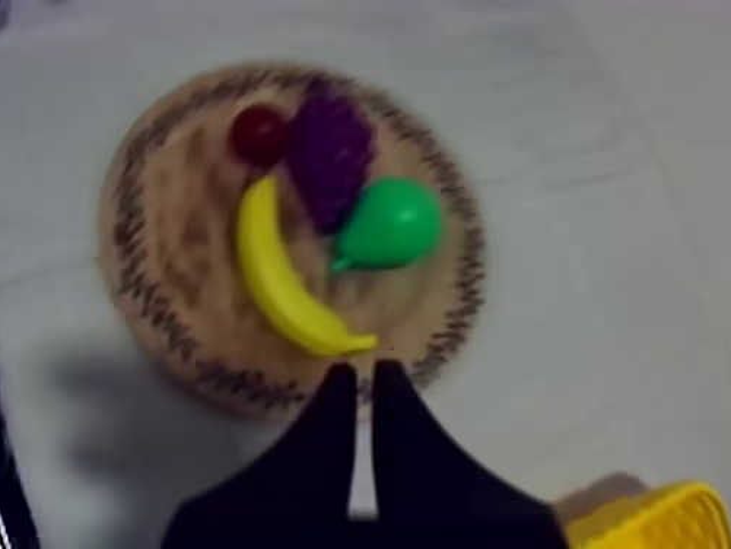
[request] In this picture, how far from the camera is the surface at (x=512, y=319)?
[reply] 46.3 centimetres
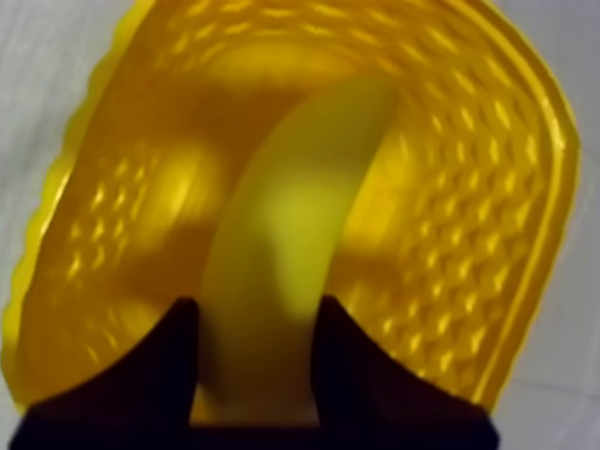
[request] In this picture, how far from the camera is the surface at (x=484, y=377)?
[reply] 17.3 centimetres
